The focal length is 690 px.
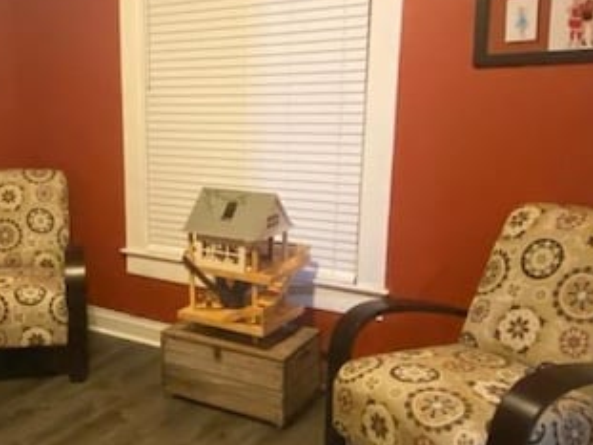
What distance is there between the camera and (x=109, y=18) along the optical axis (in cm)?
337

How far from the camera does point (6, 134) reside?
366cm

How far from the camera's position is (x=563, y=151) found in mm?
2580

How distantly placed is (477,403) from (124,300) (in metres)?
2.17

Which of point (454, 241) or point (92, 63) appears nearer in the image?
point (454, 241)

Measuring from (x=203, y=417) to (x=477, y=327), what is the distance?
3.69 ft

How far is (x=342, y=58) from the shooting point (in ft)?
9.48

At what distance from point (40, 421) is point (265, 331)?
38.5 inches

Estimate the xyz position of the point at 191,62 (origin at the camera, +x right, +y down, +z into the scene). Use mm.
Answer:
(-497, -748, 3234)

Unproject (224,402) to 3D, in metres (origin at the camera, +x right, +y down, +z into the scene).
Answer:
(-0.30, 0.73, 2.80)

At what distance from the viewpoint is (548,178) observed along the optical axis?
2.62 meters

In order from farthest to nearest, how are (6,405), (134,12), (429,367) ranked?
(134,12) → (6,405) → (429,367)

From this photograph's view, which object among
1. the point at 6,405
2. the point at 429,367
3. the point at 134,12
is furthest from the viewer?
the point at 134,12

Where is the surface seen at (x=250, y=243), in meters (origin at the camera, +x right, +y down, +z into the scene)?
(-0.18, 0.08, 2.71)

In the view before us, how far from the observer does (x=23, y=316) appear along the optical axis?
2.86 metres

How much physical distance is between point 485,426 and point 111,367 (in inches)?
75.9

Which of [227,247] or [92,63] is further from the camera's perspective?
[92,63]

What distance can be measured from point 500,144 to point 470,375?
0.93 metres

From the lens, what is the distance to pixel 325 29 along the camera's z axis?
2.91 meters

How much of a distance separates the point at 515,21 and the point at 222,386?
1731 millimetres

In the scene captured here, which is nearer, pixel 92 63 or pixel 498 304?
pixel 498 304

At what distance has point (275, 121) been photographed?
3.08 m

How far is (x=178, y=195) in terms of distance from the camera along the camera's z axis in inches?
134
